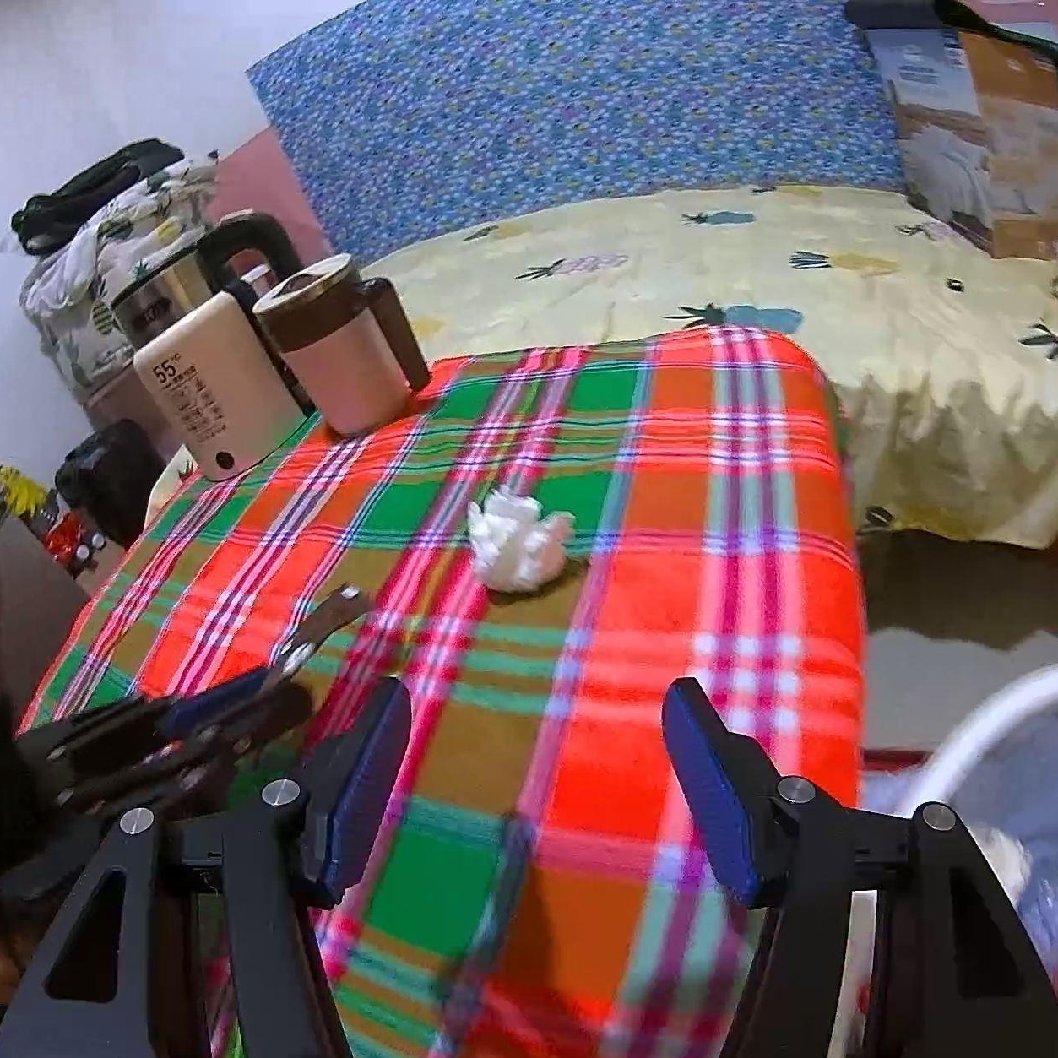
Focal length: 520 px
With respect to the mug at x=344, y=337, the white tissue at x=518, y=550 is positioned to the right in the frame.
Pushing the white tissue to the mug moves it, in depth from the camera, farther
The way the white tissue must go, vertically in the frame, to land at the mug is up.
